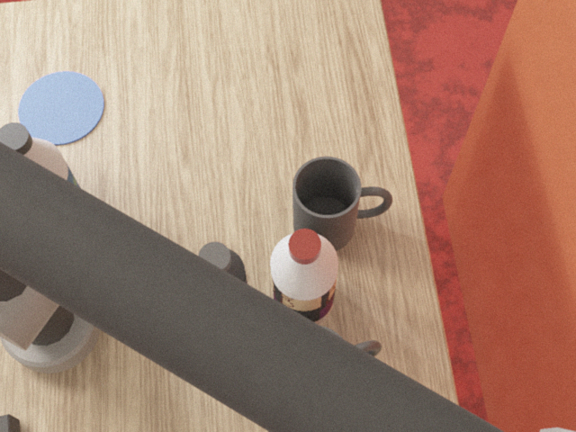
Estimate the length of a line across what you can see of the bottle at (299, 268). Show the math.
Physical size ≈ 7.2 cm
Edges: (272, 253), (335, 289)
Size in pixels = √((335 - 272)² + (289 - 253)²) = 73 px
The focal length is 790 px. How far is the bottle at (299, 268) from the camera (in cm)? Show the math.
Distance = focal length · physical size / size in pixels = 790 · 7.2 / 73 = 77.9 cm
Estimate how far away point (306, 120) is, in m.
0.947
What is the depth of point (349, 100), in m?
0.957
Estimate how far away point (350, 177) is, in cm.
82.7
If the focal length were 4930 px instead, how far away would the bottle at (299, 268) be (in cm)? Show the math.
Distance = focal length · physical size / size in pixels = 4930 · 7.2 / 73 = 486.2 cm
